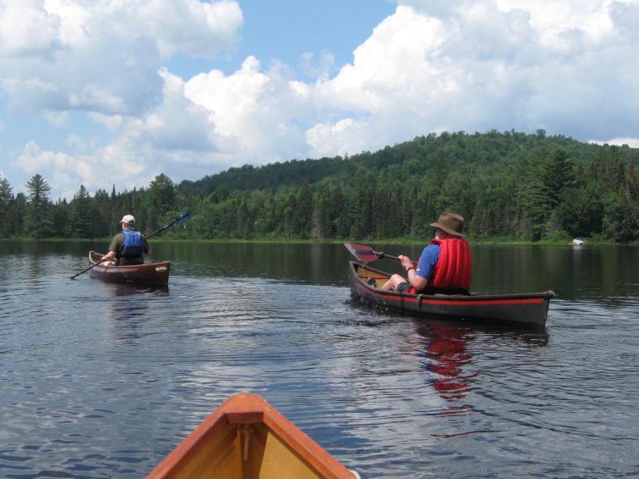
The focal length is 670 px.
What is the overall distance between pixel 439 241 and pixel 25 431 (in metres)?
10.5

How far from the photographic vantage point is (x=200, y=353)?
12656mm

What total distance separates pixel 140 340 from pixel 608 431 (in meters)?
9.39

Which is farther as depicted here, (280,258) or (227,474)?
(280,258)

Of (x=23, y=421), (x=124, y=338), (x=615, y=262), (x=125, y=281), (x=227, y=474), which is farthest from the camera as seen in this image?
(x=615, y=262)

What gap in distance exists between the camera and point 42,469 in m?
6.99

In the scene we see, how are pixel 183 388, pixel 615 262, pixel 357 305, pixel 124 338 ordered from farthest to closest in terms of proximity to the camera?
pixel 615 262, pixel 357 305, pixel 124 338, pixel 183 388

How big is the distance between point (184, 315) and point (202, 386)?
7.87 meters

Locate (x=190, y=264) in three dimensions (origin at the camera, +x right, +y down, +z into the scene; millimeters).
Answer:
(-8444, 1612, 44244)

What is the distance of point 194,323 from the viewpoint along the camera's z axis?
1649 centimetres

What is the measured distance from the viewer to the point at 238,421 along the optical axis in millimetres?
4330

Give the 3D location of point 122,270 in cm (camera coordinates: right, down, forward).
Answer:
(-735, 114, 2531)

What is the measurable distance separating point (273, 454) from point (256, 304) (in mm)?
16130

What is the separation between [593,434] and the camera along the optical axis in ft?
25.9

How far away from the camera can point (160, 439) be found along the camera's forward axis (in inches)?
308

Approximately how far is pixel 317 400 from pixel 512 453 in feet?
9.68

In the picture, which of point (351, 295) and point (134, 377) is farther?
point (351, 295)

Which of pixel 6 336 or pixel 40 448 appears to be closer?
pixel 40 448

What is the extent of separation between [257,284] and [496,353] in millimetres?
16108

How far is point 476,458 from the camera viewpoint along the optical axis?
7.19 m

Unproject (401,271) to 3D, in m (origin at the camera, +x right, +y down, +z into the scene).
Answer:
(4.67, 1.83, 37.95)

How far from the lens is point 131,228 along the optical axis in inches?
1039

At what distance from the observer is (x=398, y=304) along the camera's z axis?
17680 millimetres
